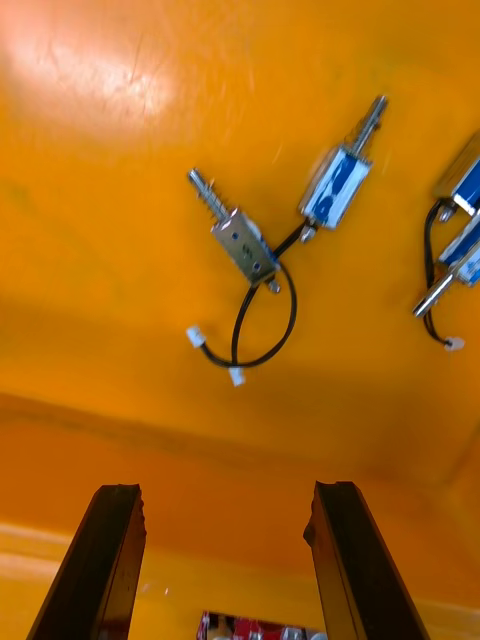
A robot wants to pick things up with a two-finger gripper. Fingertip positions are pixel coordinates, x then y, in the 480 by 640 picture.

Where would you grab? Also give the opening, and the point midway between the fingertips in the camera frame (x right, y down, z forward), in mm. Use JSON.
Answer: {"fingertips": [[194, 248], [267, 194]], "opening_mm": 38, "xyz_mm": [0, -37, 164]}

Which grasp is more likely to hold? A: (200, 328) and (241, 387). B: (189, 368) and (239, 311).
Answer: B

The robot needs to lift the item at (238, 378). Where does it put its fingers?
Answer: [[198, 367], [243, 332]]

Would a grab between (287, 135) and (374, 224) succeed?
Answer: Yes

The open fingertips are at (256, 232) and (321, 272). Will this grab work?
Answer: No

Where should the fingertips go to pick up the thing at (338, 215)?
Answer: [[289, 162], [367, 209]]

